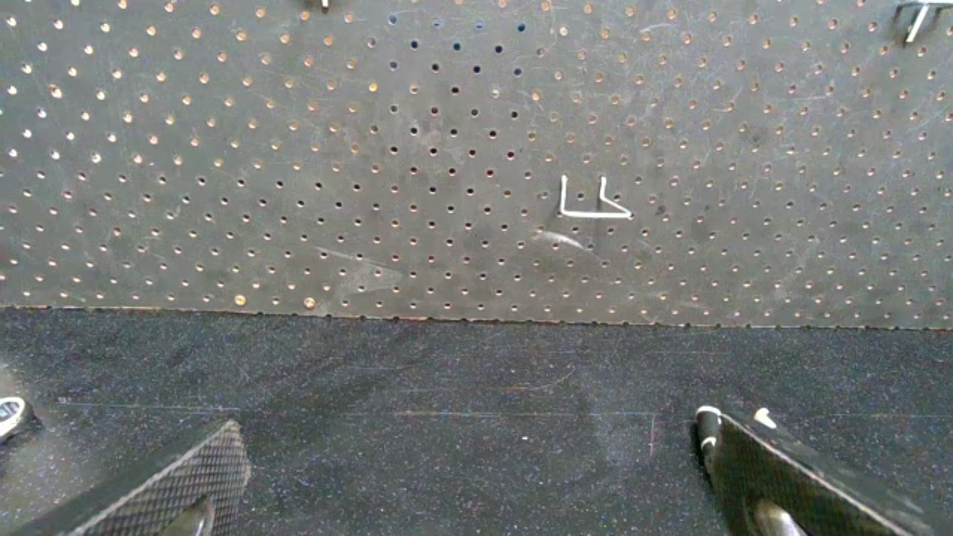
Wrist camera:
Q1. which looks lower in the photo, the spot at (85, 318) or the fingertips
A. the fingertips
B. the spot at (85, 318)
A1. A.

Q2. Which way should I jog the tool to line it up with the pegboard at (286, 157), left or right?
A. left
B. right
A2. A.

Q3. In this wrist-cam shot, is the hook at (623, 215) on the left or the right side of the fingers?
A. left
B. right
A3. B.

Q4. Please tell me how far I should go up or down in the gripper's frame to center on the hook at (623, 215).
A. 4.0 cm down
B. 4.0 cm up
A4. A.

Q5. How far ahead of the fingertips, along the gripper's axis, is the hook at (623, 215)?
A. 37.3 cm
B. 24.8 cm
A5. B.

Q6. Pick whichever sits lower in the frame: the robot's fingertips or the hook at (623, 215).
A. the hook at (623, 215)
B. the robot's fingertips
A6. B.

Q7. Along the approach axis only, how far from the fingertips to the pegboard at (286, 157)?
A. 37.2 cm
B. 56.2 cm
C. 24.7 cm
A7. C.

